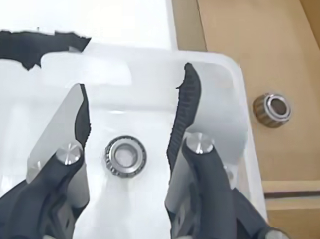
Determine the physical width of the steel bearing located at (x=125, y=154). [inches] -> 1.5 in
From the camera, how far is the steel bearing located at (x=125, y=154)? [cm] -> 23.9 cm
